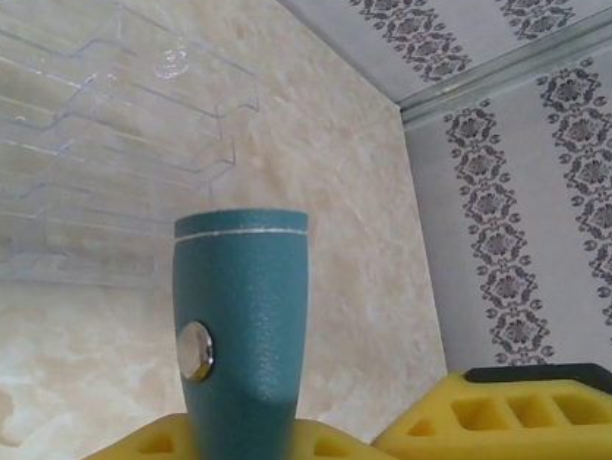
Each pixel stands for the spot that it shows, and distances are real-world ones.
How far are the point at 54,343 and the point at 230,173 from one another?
0.213 m

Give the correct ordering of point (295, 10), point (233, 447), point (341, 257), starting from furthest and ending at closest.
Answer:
point (295, 10)
point (341, 257)
point (233, 447)

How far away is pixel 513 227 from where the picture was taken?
80.2 cm

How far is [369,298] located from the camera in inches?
23.59

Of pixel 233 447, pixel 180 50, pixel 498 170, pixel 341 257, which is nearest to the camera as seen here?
pixel 233 447

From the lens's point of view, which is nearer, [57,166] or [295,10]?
[57,166]

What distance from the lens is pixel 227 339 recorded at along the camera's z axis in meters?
0.064

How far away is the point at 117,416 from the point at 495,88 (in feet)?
2.402

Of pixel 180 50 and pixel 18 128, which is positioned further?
pixel 180 50

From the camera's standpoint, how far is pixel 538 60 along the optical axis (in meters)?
0.824

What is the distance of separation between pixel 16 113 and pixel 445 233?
2.163ft

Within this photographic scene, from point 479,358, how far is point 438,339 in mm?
94

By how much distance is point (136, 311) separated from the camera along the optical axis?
1.092ft

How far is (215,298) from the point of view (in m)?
0.065

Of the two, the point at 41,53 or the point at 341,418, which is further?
the point at 341,418

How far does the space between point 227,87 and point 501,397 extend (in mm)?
399

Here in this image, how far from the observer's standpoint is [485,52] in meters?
0.828

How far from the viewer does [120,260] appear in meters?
0.333

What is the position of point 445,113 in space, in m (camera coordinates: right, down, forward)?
(0.206, -0.174, 0.894)

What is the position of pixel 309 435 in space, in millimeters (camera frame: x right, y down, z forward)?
(0, 30, 83)

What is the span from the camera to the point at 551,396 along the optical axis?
0.453 feet

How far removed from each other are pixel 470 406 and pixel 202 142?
337 mm

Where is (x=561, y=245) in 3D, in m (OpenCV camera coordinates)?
(0.319, 0.020, 0.764)
